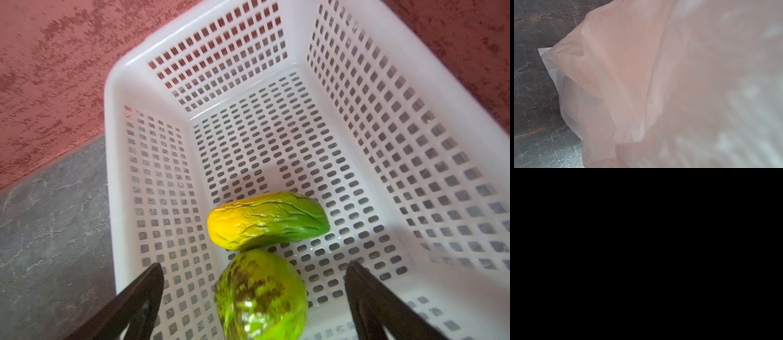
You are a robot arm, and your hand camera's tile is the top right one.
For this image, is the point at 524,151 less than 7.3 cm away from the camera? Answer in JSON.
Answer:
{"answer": false}
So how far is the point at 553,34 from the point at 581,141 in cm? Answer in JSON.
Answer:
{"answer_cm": 17.9}
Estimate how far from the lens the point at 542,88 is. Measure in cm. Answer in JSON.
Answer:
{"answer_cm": 18.2}
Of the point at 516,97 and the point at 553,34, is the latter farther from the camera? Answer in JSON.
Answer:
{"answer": true}
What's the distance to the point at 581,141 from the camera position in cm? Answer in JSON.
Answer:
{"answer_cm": 19.3}
